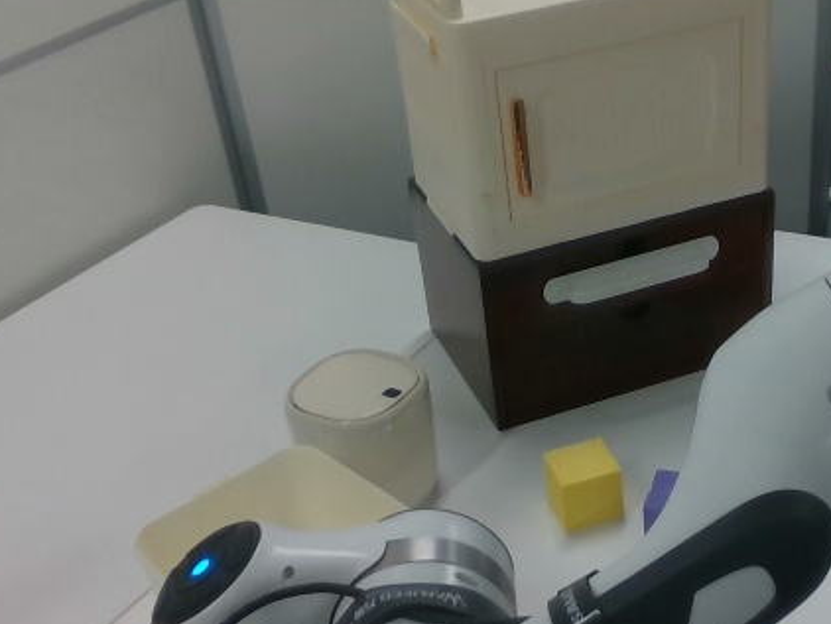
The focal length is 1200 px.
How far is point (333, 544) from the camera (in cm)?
60.2
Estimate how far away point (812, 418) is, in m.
0.517
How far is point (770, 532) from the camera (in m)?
0.500
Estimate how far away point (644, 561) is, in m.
0.510
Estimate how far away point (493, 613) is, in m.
0.576
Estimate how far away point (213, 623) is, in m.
0.571
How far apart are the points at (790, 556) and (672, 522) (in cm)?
5.1
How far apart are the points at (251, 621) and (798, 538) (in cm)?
26.3
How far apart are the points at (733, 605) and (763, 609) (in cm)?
1.5
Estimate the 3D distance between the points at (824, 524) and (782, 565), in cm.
2.5
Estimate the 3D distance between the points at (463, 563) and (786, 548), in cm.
16.9
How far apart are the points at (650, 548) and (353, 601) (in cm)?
15.9
